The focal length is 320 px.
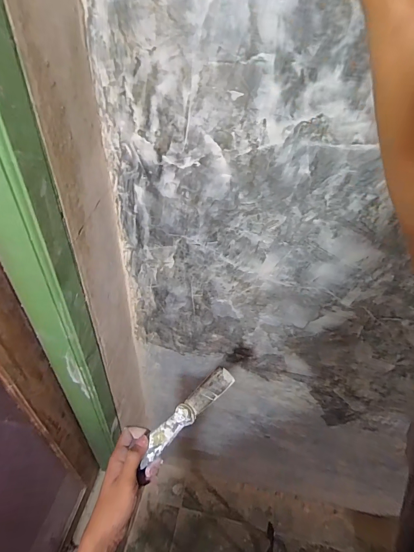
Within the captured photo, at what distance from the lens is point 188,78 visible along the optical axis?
387 millimetres

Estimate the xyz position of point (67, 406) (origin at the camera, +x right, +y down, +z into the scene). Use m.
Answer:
(-0.311, 0.292, 0.723)

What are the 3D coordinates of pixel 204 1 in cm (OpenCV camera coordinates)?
(-0.3, -28.3, 33.4)

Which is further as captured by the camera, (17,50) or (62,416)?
(62,416)

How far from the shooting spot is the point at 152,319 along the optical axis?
748 millimetres

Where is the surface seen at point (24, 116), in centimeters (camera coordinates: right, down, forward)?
(-17.5, -15.3, 31.0)

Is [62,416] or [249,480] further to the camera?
[249,480]

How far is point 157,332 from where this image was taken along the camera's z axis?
2.581 ft

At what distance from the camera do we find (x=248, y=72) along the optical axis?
37.0 cm

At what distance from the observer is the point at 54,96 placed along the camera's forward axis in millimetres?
345

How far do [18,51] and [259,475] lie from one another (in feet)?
5.821

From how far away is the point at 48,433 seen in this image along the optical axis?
0.667 meters

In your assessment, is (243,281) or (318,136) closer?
(318,136)

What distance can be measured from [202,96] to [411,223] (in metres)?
0.288

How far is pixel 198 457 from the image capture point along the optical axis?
5.055 ft

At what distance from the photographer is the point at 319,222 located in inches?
19.45

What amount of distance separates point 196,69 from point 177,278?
36.3 centimetres

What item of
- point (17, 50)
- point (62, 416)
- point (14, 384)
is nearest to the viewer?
point (17, 50)

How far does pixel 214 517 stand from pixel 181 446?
1.064 ft

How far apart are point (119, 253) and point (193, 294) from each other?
16.8 cm

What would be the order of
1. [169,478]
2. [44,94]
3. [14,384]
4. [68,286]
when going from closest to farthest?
[44,94] → [68,286] → [14,384] → [169,478]

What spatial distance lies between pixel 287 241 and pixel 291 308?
0.167 meters

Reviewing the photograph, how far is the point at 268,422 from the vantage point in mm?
1029
